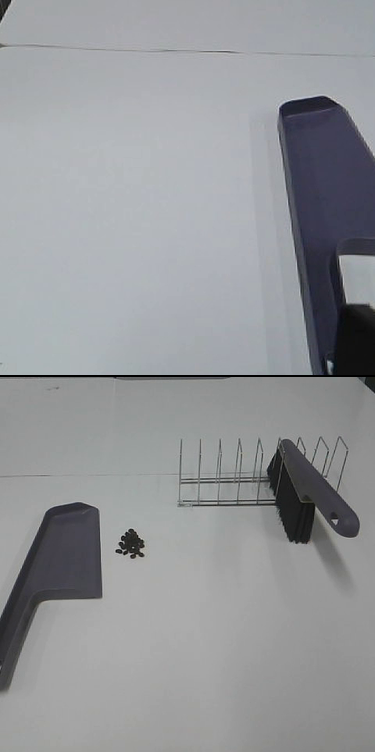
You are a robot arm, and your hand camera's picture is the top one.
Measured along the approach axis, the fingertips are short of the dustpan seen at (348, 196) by 0.37 metres.
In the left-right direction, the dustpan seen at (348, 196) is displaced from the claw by 0.18 metres to the right.
